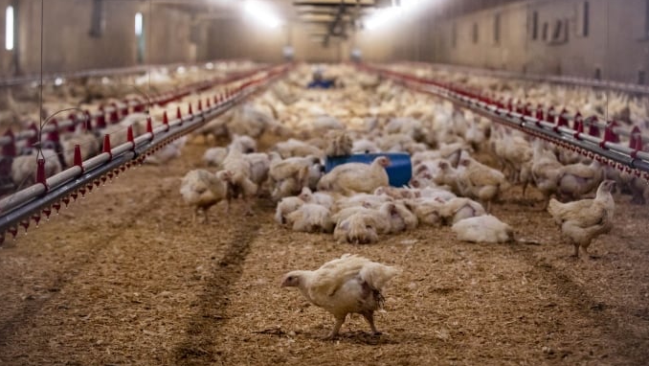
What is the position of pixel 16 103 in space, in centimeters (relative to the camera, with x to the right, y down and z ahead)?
(-698, -179, 1964)

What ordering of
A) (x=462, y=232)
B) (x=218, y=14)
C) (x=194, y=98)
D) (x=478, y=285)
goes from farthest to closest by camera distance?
1. (x=218, y=14)
2. (x=194, y=98)
3. (x=462, y=232)
4. (x=478, y=285)

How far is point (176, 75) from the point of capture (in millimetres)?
33733

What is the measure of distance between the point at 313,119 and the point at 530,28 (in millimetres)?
13479

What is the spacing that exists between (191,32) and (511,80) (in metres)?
31.2

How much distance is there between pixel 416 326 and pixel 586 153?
2743mm

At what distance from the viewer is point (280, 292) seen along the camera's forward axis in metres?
6.25

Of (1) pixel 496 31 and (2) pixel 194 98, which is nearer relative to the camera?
(2) pixel 194 98

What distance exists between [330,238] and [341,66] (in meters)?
49.4

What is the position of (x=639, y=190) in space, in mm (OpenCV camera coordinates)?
(3506, 80, 9501)

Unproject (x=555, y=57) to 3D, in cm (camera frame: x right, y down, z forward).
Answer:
(698, -377, 2586)

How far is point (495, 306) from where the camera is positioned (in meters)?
5.79

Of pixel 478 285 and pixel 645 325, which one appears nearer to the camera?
pixel 645 325

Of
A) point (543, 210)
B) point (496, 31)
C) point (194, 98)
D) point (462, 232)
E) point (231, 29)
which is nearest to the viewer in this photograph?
point (462, 232)

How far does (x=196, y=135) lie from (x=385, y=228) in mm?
8718

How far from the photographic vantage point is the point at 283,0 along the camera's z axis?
31.7 metres

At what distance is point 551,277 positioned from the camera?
21.4ft

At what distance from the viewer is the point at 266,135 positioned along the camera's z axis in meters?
17.3

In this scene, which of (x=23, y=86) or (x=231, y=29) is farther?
(x=231, y=29)

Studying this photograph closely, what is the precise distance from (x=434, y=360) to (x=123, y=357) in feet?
5.63

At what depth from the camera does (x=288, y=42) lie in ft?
202

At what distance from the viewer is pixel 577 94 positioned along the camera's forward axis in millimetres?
18218

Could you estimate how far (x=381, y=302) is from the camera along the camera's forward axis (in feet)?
17.1
